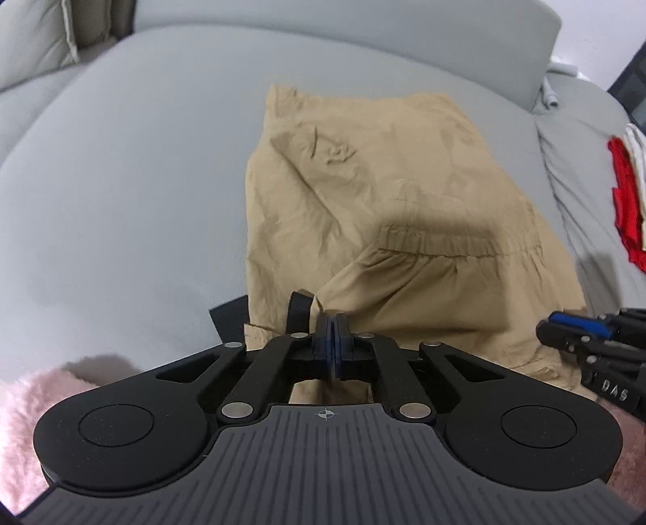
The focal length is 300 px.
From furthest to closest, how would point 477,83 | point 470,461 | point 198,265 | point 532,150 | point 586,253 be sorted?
point 477,83 → point 532,150 → point 586,253 → point 198,265 → point 470,461

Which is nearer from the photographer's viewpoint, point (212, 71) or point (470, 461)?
point (470, 461)

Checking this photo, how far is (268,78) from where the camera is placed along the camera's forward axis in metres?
0.30

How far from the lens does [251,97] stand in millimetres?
280

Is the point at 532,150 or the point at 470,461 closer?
the point at 470,461

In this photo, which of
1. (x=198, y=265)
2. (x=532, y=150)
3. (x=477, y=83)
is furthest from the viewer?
(x=477, y=83)

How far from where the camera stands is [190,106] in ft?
0.85

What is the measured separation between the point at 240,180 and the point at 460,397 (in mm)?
216

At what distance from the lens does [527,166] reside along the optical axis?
32.3cm

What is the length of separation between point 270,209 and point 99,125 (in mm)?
245

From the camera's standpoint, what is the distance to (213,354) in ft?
0.28

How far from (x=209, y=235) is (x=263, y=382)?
154 mm

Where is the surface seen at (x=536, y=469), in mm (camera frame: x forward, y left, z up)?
(38, -40, -39)

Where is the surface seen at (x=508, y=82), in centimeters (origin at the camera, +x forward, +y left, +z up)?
(44.1, -35.5, 36.2)

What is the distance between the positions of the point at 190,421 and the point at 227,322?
5.07 inches

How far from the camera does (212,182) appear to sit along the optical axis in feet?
0.73

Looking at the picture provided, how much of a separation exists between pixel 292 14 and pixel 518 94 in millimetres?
464

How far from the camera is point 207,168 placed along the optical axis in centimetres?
22.6

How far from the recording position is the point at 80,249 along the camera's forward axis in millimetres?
173

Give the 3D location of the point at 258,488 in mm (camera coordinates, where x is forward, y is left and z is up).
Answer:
(40, 12, -38)

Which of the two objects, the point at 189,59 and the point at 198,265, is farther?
the point at 189,59

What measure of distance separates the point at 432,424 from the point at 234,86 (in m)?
0.35

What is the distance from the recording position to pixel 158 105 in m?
0.26
